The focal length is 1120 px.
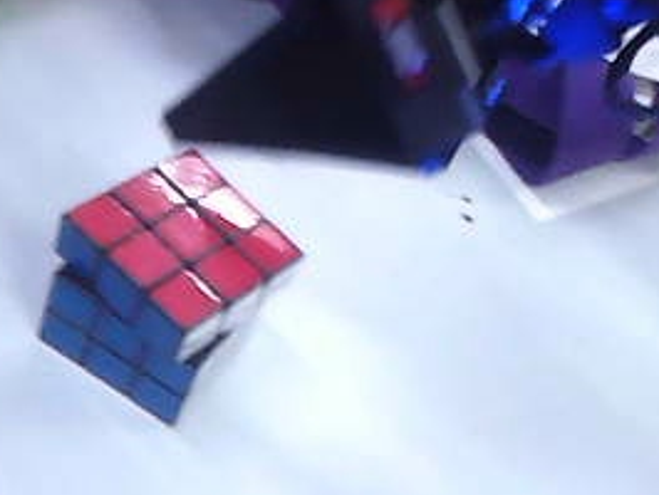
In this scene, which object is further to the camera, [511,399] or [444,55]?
[511,399]

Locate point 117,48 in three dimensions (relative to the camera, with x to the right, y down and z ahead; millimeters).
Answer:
(-91, -86, 493)

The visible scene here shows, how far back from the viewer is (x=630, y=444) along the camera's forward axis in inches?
17.70

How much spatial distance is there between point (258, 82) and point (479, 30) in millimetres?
62

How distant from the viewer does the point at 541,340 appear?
1.538ft

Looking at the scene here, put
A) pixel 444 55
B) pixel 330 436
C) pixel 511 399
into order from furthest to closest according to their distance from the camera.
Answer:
pixel 511 399, pixel 330 436, pixel 444 55

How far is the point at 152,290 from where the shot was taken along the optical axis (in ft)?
1.14

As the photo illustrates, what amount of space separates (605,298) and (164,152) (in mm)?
204

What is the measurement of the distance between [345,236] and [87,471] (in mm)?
153

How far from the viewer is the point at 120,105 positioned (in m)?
0.47

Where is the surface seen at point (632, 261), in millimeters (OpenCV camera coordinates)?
(142, 6, 519)

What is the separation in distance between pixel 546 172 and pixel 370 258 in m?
0.10

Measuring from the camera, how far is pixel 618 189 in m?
0.55

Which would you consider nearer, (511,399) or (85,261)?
(85,261)

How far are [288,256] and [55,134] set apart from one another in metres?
0.13

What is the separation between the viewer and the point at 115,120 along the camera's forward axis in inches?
18.33

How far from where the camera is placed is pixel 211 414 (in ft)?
1.29

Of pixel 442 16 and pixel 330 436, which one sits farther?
pixel 330 436

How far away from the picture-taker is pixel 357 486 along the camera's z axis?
1.297 ft

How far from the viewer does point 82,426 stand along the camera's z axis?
0.38 metres

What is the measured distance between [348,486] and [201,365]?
2.78 inches

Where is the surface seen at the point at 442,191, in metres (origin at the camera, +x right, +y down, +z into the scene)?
(0.051, -0.025, 0.505)

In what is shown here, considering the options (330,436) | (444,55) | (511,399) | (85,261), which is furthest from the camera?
(511,399)
